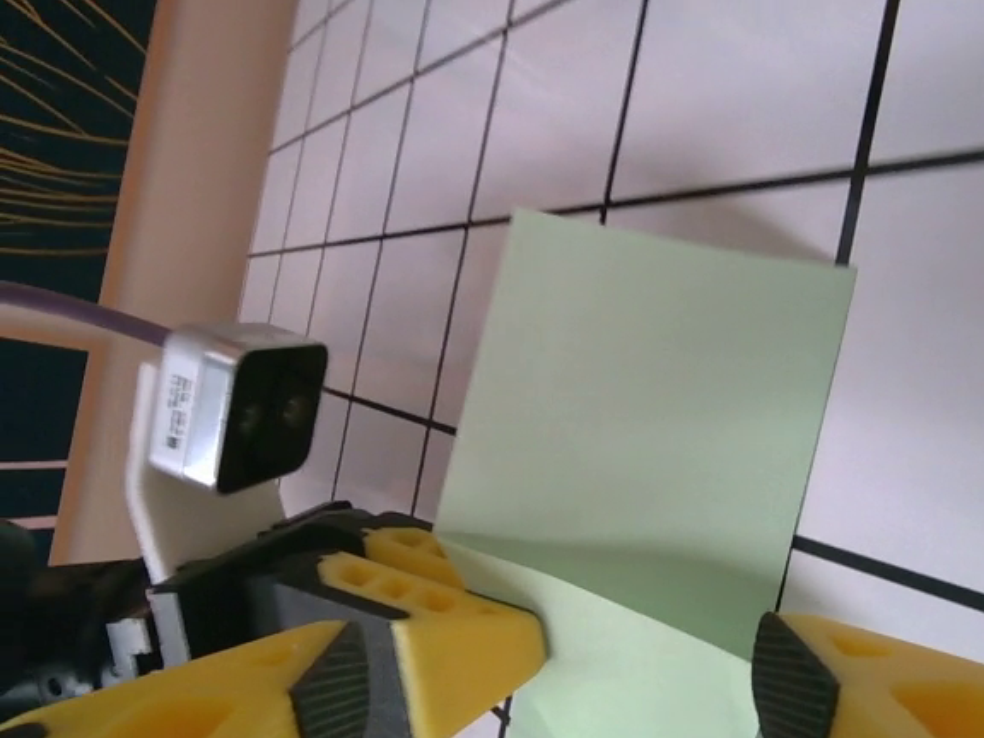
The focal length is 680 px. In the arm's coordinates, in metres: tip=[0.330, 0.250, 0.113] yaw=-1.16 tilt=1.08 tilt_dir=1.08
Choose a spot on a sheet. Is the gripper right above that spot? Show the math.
Sheet: at (658, 398)
Going straight down, the gripper lands at: (897, 630)
Offset right in the image ≈ -0.041 m
Offset up in the image ≈ 0.061 m
Image right, in the arm's axes = (cos(yaw), sin(yaw)) = (cos(-1.16), sin(-1.16)) = (0.399, -0.917)
Image up, in the arm's axes = (-sin(yaw), cos(yaw)) = (0.917, 0.399)
Move = offset right × image right + offset up × image up = -0.041 × (0.399, -0.917) + 0.061 × (0.917, 0.399) = (0.040, 0.062) m
New position = tip + move = (0.330, 0.250) + (0.040, 0.062) = (0.370, 0.312) m
Length of the move = √(0.040² + 0.062²) = 0.074 m
Lined up (within 0.02 m)? 0.074 ≥ 0.02, so no
